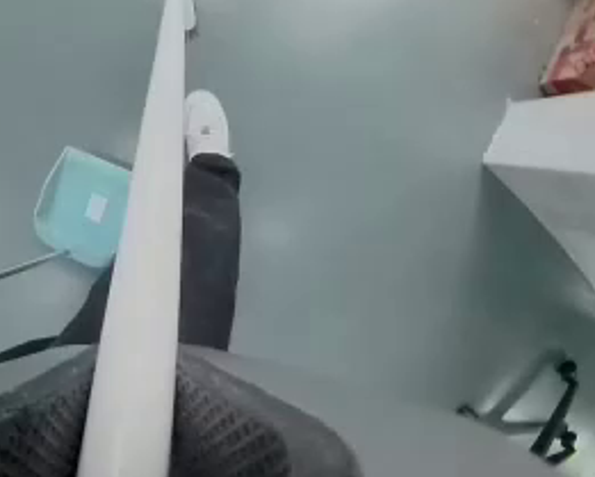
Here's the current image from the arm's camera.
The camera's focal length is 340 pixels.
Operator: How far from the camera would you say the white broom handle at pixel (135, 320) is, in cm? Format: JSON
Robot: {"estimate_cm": 10.1}
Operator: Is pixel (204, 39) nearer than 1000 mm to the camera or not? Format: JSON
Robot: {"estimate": true}
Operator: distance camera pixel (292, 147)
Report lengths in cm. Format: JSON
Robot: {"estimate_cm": 86.2}
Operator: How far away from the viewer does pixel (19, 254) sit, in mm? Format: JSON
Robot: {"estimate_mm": 811}
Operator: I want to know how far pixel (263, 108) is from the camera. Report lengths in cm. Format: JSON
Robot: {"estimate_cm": 82.7}
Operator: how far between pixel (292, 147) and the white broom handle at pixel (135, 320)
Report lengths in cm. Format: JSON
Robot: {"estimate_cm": 80.2}
